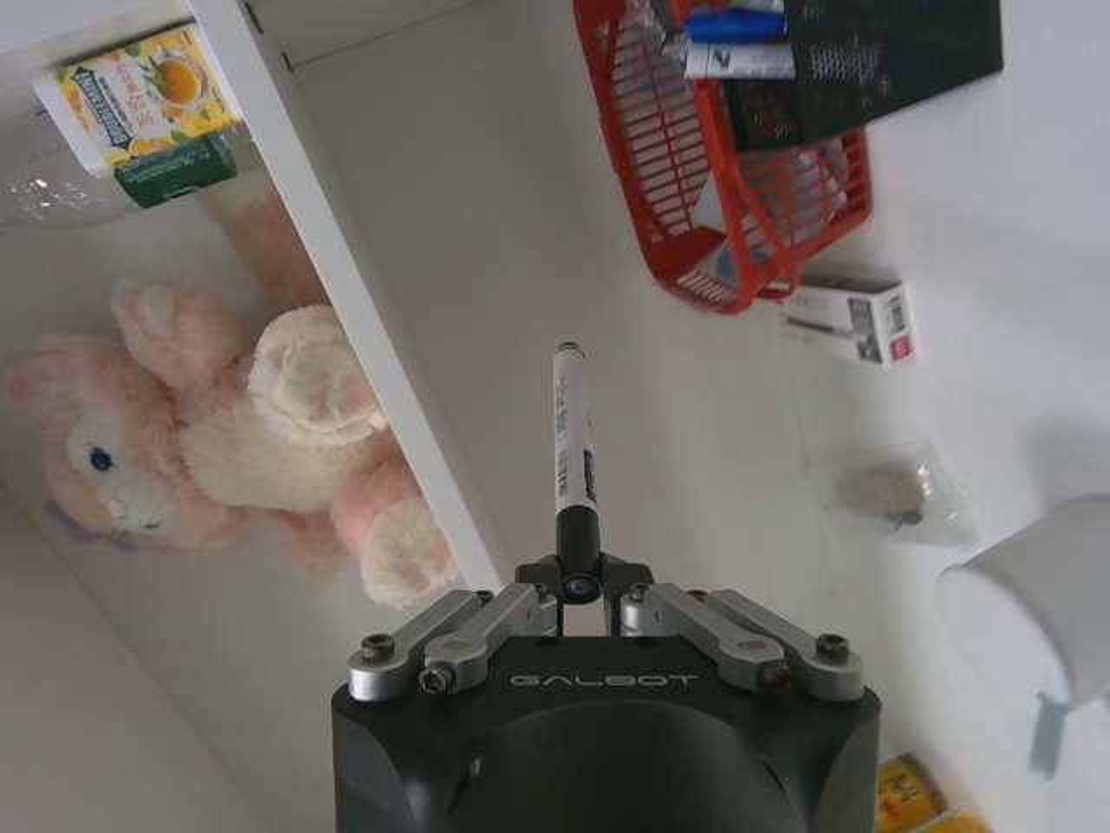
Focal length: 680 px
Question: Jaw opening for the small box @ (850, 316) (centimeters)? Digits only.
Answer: 6.1

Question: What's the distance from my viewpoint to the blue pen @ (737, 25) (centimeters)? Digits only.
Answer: 33.4

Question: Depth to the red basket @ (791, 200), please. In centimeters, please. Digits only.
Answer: 42.7

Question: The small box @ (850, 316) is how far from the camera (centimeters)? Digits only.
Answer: 49.7

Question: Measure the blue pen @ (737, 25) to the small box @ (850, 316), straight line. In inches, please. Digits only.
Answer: 9.4

